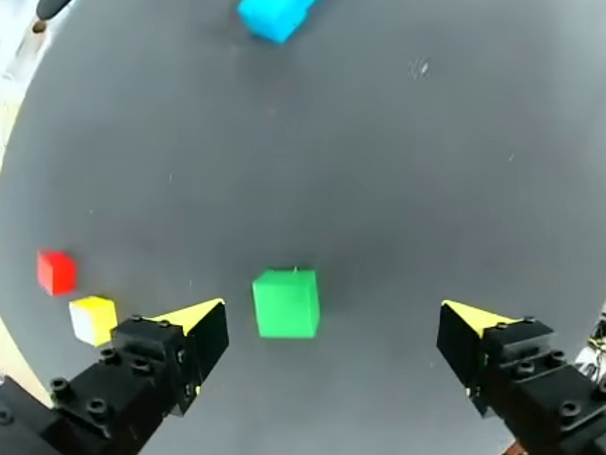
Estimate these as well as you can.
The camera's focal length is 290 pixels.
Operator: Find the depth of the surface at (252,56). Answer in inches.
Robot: 6.9 inches
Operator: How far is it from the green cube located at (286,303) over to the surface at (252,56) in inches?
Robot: 6.3 inches
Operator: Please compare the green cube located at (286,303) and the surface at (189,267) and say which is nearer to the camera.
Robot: The green cube located at (286,303)
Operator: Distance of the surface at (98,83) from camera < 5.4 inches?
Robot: Nope
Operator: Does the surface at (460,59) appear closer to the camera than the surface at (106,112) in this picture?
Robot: Yep
